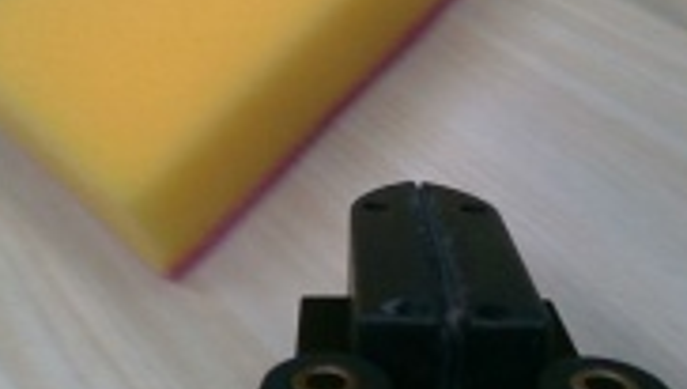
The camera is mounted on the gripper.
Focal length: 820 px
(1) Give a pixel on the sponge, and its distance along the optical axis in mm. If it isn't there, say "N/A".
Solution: (235, 1), 158 millimetres
